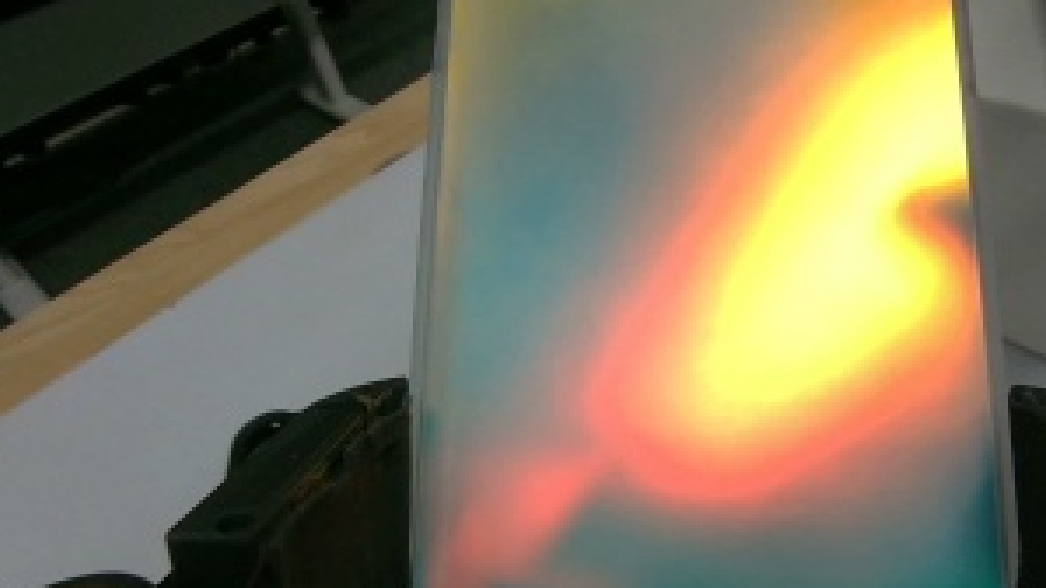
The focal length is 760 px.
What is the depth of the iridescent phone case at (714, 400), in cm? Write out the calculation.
Physical size ≈ 6.7 cm
Edges: (418, 400), (991, 400)
Apparent size = 991 - 418 = 573 px
Depth = focal length × physical size / apparent size = 760 × 6.7 / 573 = 8.9 cm
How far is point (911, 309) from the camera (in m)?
0.090
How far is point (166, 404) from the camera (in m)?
0.312
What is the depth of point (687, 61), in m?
0.097
